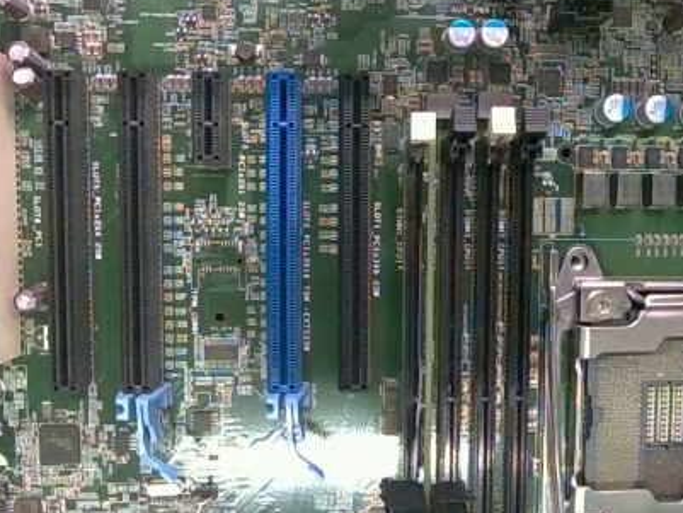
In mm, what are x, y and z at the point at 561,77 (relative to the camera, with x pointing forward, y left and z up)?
(195, -66, 53)

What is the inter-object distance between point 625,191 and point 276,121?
0.343 ft

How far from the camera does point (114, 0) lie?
197 mm

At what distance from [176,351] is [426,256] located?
0.260 feet

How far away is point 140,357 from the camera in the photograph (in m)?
0.20

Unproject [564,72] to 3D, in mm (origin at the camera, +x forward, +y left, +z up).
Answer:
(195, -67, 55)

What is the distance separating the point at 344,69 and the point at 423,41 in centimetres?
2.4

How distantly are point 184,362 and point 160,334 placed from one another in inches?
0.42

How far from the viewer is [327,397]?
20.3 cm

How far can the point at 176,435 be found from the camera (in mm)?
204

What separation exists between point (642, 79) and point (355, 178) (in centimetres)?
9.2

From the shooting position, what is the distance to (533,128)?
0.18m

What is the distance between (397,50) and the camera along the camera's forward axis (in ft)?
0.64

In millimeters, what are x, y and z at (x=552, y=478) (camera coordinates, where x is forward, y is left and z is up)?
(201, -65, -68)

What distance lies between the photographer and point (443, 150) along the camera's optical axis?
19.4cm

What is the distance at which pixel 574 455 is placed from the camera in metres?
0.20

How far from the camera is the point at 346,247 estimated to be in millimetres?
198

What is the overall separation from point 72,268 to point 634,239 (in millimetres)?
167
